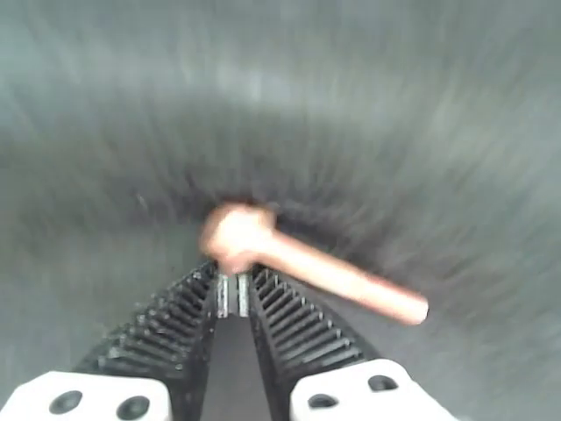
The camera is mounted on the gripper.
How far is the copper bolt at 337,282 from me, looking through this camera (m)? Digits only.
0.123

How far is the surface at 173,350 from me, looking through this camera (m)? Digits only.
0.091

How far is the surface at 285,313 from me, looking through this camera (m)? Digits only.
0.103

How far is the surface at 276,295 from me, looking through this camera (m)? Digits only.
0.111

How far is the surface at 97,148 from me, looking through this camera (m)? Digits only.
0.115

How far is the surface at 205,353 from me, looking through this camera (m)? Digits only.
0.100

